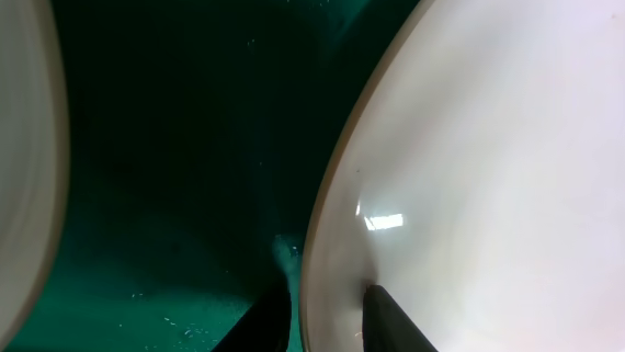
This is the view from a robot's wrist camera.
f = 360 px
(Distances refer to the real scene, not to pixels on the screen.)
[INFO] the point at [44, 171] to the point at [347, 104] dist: 6.4 cm
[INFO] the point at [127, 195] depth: 7.9 cm
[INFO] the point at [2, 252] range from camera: 7.7 cm
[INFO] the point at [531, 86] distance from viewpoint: 8.0 cm
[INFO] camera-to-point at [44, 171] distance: 7.4 cm
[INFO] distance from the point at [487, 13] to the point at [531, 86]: 2.0 cm
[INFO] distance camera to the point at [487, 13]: 7.3 cm
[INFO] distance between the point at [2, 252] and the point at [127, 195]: 2.8 cm
